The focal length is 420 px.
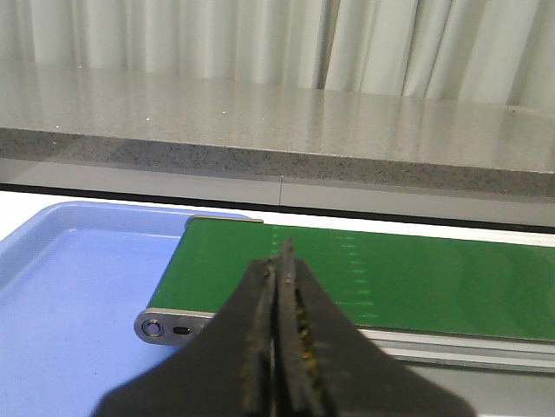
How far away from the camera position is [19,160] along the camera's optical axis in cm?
60.8

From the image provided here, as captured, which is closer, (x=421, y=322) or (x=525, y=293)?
(x=421, y=322)

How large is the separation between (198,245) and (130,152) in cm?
26.5

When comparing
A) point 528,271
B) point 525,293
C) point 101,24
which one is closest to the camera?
point 525,293

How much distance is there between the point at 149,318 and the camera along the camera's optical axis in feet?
0.980

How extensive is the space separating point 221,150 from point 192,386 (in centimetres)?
54.2

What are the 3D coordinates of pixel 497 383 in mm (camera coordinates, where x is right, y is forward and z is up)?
(176, 344, -156)

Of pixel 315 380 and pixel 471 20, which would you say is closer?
pixel 315 380

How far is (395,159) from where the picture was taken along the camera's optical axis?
0.599m

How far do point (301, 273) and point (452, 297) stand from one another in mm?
284

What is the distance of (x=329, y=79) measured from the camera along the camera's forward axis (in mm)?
1136

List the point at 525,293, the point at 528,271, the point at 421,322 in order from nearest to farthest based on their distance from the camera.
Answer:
the point at 421,322 < the point at 525,293 < the point at 528,271

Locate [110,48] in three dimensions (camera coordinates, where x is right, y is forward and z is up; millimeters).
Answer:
(-427, 1091, 358)

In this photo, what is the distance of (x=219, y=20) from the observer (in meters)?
1.056

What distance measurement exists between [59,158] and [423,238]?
1.628ft

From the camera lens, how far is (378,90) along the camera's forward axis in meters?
1.150

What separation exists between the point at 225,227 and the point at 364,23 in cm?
83.6

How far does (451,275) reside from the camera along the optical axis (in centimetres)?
37.8

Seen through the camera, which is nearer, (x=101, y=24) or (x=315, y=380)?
(x=315, y=380)

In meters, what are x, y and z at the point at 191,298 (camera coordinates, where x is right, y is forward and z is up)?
(-0.065, 0.317, -0.081)

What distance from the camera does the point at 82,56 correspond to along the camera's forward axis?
3.613ft

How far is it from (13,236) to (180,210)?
0.179 m

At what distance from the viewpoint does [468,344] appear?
0.305 meters
